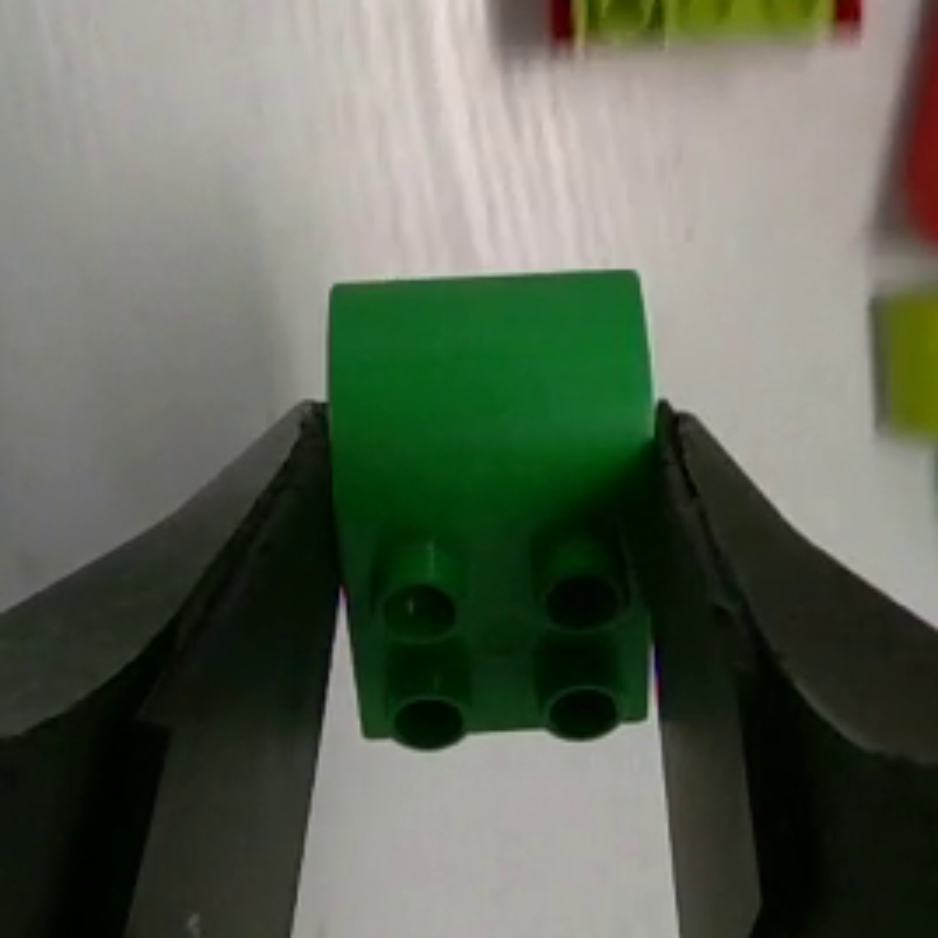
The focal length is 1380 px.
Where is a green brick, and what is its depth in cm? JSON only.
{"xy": [491, 400], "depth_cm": 13.6}
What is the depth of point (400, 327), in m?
0.140
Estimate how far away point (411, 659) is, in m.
0.145
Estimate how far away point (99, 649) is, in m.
0.083
